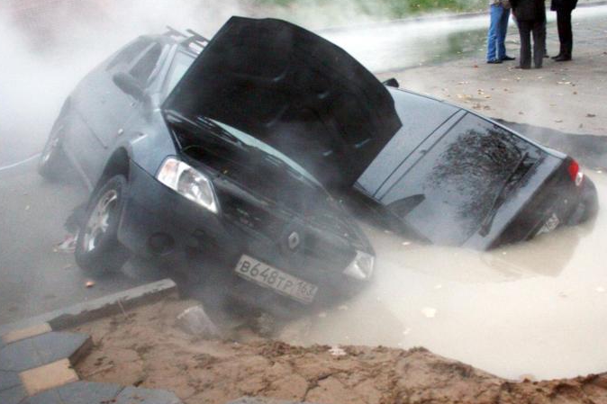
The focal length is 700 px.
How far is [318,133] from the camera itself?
4974 millimetres

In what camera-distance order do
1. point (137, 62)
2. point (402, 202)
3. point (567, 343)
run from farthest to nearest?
point (137, 62)
point (402, 202)
point (567, 343)

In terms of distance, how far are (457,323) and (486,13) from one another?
16.8 m

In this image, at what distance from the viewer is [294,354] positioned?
389cm

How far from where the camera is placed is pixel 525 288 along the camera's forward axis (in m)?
4.85

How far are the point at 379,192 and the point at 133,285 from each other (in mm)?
1935

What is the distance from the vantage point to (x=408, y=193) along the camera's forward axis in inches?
208

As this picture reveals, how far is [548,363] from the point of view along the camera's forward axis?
159 inches

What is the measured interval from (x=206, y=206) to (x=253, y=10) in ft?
46.0

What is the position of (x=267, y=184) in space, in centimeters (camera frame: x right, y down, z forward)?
(-24, -12, 479)

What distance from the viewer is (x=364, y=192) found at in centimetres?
539

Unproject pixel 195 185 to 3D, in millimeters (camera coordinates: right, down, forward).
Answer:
(-664, -99, 4384)

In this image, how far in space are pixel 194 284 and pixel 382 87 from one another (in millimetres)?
1815

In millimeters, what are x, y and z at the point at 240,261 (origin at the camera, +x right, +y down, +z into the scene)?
(-377, 360, 4250)

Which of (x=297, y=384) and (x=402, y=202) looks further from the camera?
(x=402, y=202)

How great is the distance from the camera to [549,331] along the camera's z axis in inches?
172

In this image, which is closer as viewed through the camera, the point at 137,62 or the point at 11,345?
the point at 11,345

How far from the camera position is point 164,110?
506 centimetres

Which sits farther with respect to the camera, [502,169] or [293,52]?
[502,169]

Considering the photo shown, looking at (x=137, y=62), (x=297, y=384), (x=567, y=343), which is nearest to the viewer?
(x=297, y=384)

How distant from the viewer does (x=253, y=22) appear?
4.29m

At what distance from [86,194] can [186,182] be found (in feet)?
9.33

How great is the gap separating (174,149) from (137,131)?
0.64 m
